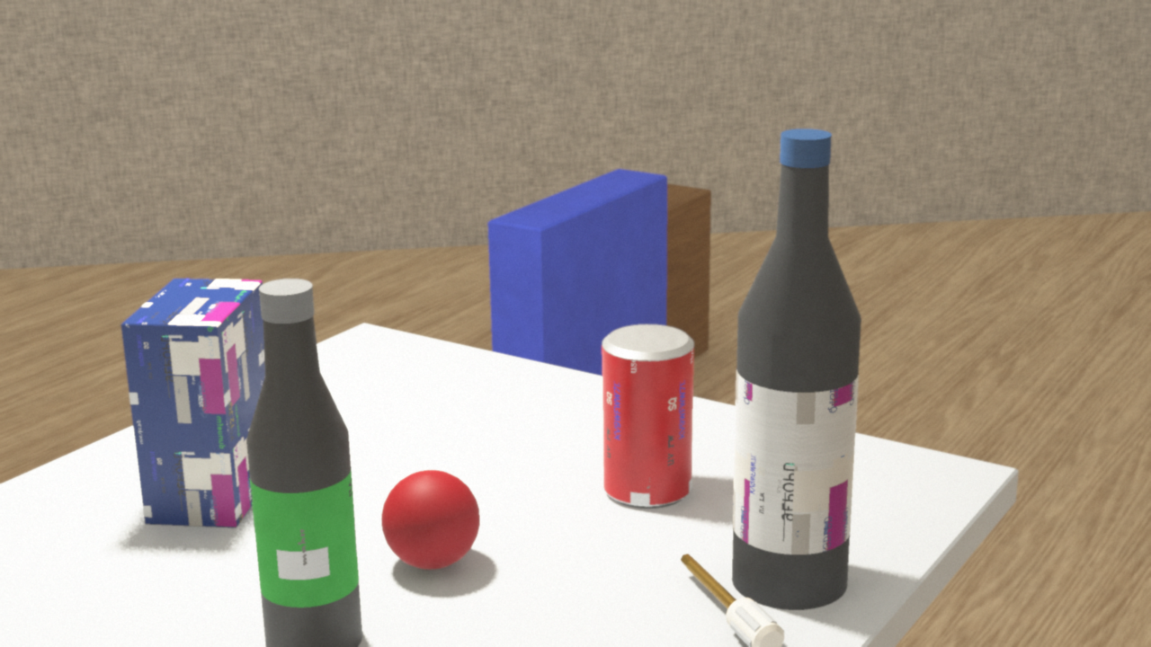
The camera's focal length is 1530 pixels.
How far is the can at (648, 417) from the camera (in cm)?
110.6
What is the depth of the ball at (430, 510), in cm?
100.5
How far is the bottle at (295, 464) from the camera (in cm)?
89.4
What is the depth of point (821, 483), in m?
0.951
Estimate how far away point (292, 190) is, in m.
4.450
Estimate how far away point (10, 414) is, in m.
3.393
